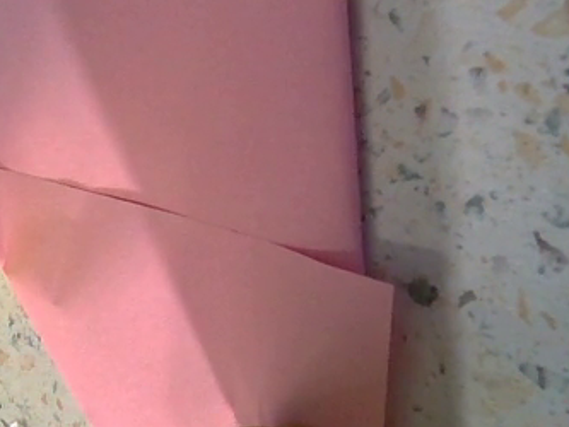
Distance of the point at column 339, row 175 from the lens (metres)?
0.083 m
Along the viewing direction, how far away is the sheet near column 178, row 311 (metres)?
0.101 m
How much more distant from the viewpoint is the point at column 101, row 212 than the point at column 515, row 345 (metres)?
0.036 m
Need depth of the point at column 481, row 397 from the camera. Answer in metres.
0.077 m
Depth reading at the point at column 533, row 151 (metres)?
0.071 m
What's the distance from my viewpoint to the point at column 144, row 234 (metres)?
0.104 m
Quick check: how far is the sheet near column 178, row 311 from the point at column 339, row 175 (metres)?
0.035 m
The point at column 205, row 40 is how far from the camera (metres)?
0.093 m
